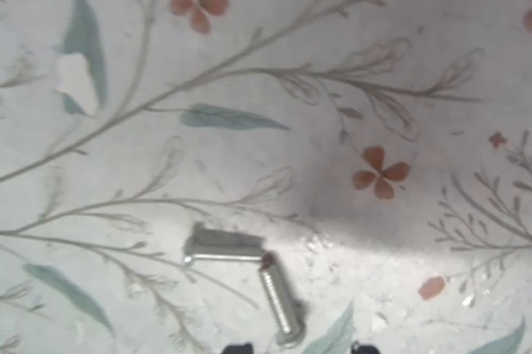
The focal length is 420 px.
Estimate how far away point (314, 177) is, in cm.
11.7
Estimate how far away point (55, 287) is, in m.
0.14
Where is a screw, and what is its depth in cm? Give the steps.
Pixel: (285, 310)
Edges: (268, 252), (293, 346)
Span in the image = sqrt((293 - 268)^2 + (346 - 252)^2) = 97 px
Actual span ≈ 3.2 cm
Distance = focal length * actual span / span in the image = 420 * 3.2 / 97 = 13.9 cm
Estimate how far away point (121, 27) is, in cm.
11.1
